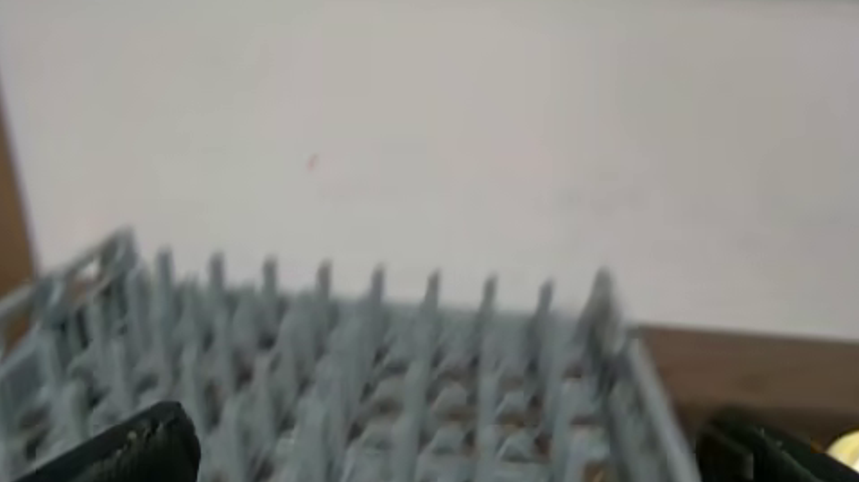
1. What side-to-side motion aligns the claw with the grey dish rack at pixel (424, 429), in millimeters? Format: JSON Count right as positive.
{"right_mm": -14}
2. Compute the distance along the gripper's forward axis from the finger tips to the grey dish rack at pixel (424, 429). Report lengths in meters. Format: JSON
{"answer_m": 0.266}
